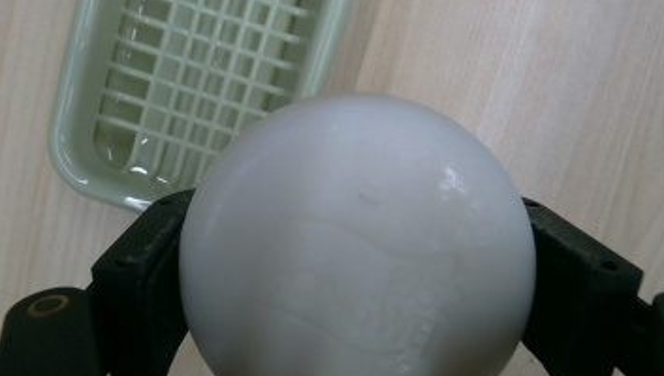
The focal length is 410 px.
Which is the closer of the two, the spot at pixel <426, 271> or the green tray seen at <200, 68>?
spot at pixel <426, 271>

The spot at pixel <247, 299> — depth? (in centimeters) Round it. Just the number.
7

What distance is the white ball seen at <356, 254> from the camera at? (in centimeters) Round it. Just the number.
7

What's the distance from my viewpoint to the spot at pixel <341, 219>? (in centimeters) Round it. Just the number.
6

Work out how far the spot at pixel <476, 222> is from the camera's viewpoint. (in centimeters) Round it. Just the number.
7

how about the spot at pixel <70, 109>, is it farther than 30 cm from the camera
No.

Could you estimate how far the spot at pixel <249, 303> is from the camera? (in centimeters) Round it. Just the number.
7

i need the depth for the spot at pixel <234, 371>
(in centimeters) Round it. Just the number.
7

